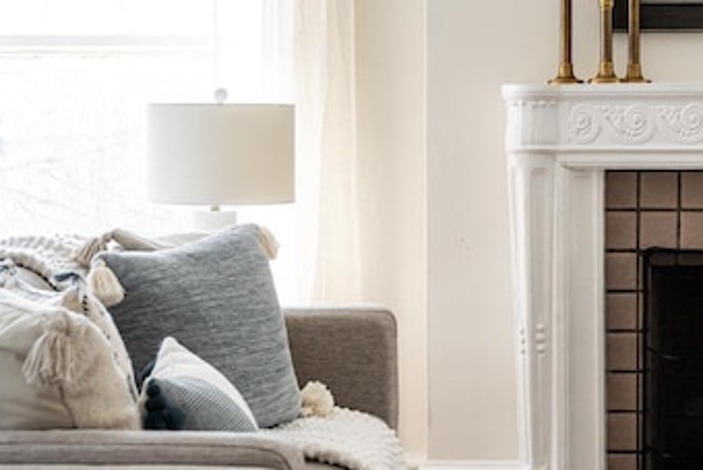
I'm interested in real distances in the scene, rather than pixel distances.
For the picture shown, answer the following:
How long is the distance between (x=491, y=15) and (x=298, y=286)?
959mm

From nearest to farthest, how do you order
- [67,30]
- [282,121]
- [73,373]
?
1. [73,373]
2. [282,121]
3. [67,30]

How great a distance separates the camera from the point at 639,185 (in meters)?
4.23

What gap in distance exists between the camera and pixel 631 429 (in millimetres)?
4270

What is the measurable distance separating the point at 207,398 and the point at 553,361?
5.73 ft

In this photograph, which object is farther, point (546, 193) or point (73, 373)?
point (546, 193)

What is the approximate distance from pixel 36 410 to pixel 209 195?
66.1 inches

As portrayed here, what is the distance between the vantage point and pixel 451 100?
14.4 ft

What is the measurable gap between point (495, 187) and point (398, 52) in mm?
544

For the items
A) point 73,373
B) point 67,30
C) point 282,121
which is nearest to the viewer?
point 73,373

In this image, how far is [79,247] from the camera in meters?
3.42

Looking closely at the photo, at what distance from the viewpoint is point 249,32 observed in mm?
4685

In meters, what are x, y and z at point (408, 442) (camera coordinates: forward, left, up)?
(4.73, -0.17, -0.62)

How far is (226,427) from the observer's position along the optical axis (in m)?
2.63

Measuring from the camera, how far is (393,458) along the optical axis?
3313 mm

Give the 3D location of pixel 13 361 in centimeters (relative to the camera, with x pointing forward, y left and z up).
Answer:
(233, 49, -18)

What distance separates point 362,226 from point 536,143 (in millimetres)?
706

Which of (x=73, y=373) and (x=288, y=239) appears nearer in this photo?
(x=73, y=373)

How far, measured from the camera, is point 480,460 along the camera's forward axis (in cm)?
446

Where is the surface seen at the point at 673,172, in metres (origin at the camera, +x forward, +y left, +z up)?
(4.23, -0.87, 0.17)

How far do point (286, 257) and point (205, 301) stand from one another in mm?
1343

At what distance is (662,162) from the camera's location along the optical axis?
414 centimetres
